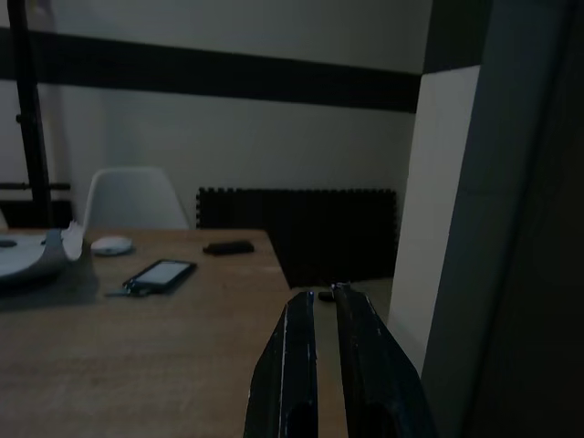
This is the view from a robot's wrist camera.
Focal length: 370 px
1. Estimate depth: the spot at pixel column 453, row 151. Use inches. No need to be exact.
~24 in
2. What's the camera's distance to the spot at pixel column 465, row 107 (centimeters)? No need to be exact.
~59 cm
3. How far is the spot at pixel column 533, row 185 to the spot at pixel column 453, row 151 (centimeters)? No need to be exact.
~15 cm
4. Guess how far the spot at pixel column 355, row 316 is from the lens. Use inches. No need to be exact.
~3 in
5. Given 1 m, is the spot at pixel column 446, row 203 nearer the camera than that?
yes
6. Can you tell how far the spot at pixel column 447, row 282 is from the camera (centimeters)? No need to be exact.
~67 cm
